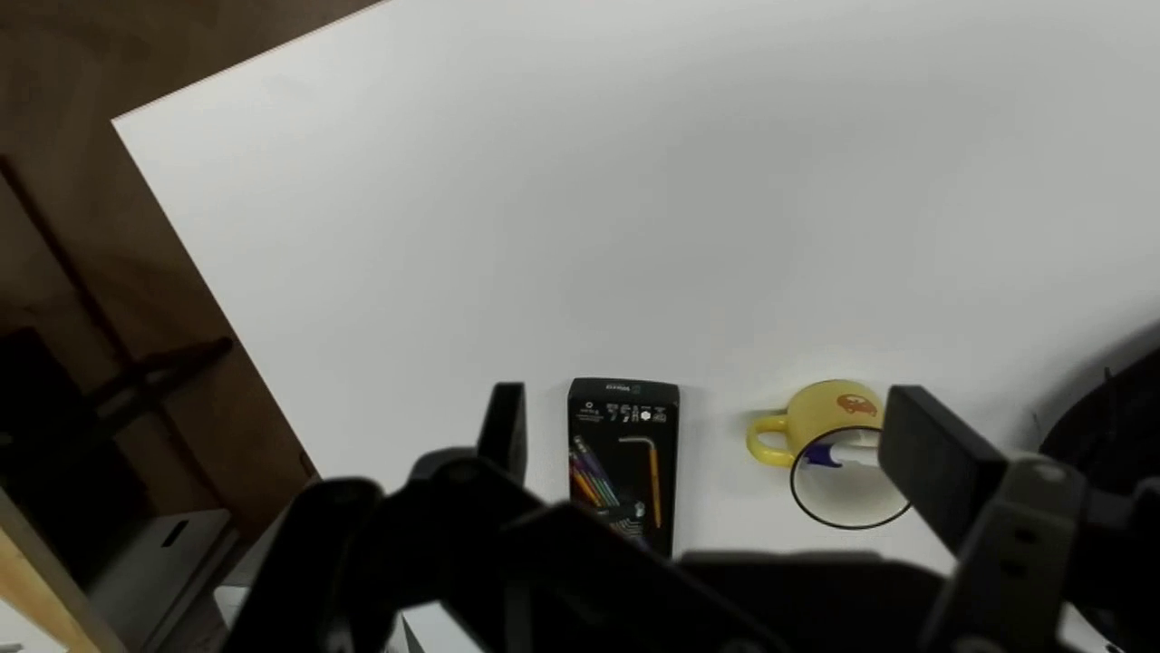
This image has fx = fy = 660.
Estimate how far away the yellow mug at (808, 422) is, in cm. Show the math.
True size: about 11.6 cm
Opposite edges: (748, 447), (876, 395)
Size in the image = sqrt((876 - 748)^2 + (447 - 395)^2) = 138 px
Depth = focal length * true size / size in the image = 660 * 11.6 / 138 = 55.5 cm
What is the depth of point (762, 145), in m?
0.500
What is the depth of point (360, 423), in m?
0.664
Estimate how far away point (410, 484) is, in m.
0.121
